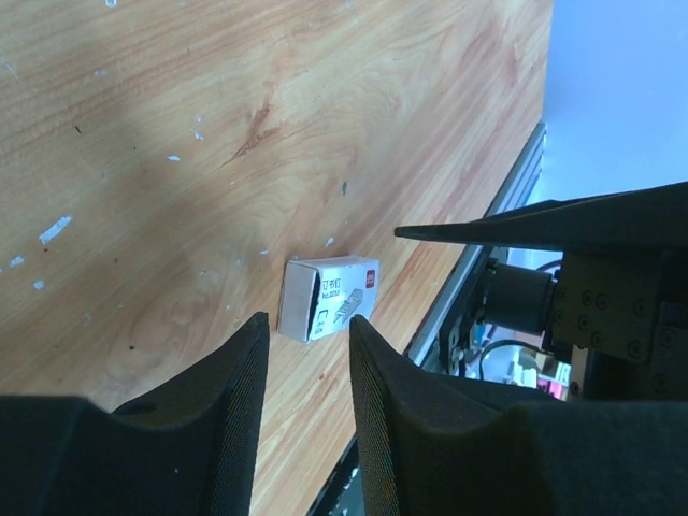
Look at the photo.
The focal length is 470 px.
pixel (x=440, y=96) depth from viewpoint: 29.5 cm
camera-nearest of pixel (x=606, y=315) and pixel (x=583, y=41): pixel (x=606, y=315)
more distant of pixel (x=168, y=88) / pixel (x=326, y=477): pixel (x=326, y=477)
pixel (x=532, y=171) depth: 65.6 cm
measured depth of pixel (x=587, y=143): 65.8 cm
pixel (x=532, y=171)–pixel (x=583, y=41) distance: 16.5 cm
